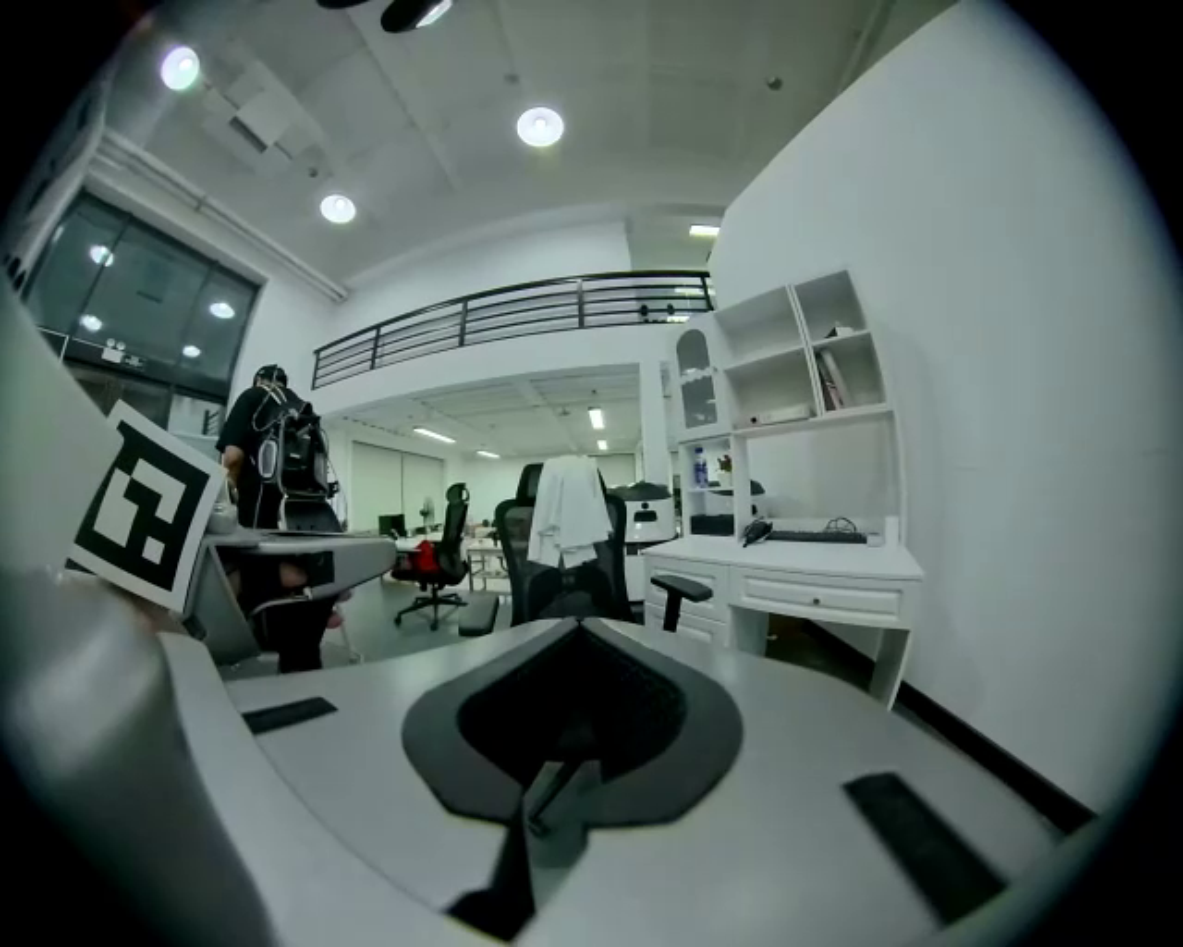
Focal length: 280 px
From this photo, how wide is the white cloth near 573,520 (centimeters)? No need to be exact. Use a full sentence.
Measured across, the white cloth near 573,520 comes to 27 cm.
Measure the white cloth near 573,520 for me, longest side. I need it in centimeters. No need to be exact. Use a full sentence.
The longest visible dimension of the white cloth near 573,520 is 43 cm.
